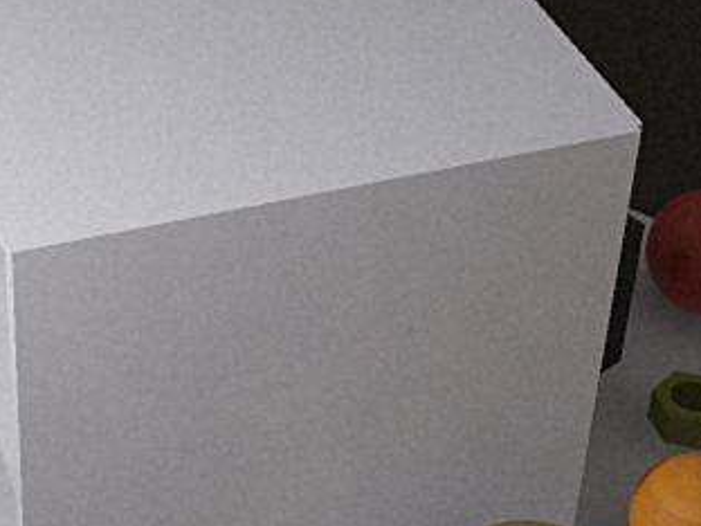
The nearer to the camera, of the spot at column 338, row 383 and the spot at column 623, row 338, is the spot at column 338, row 383.
The z-distance from the camera to the nut at column 695, row 421 is 117.6 centimeters.
A straight line from the spot at column 681, row 221 to the nut at column 695, row 421 would be 12.9 centimeters long.
The distance from the camera to the spot at column 445, row 432 is 100.3 centimeters.
The distance between the lens and the spot at column 686, row 434 is 118.3 centimeters.
Looking through the camera, the spot at column 515, row 477 is about 104.2 centimeters away.
